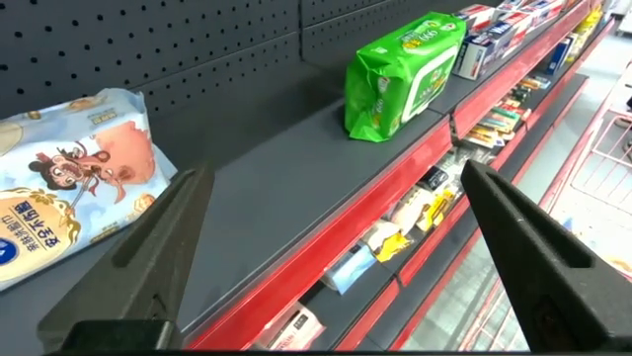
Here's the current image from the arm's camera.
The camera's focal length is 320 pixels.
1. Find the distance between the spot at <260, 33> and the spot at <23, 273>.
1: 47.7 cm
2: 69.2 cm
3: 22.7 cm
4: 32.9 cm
1
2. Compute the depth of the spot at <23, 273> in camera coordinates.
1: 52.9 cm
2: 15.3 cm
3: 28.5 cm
3
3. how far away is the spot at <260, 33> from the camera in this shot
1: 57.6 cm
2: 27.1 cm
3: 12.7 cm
1
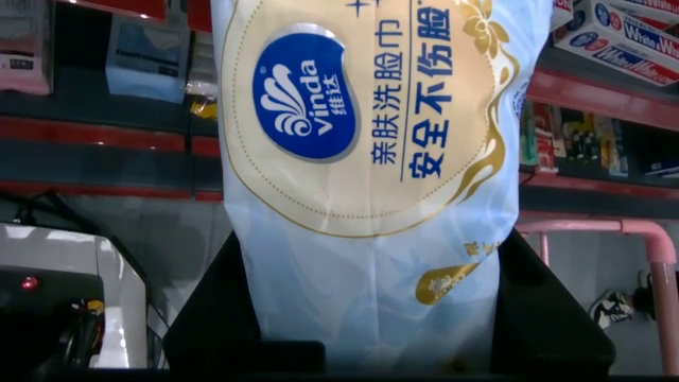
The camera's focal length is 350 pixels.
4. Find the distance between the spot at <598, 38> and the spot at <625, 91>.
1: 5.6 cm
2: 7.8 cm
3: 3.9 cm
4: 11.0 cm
4
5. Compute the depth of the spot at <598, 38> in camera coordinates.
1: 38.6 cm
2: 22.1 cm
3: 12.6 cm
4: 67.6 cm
1
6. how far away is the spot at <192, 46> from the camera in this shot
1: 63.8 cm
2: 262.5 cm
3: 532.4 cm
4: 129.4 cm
1
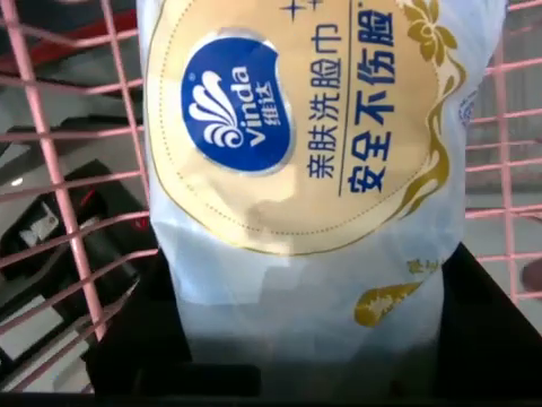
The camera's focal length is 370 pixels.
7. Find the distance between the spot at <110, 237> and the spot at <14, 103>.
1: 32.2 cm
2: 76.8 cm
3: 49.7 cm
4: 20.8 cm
3
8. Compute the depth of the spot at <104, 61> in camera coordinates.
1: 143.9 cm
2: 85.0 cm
2
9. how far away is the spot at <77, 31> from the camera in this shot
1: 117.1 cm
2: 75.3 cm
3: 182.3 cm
2
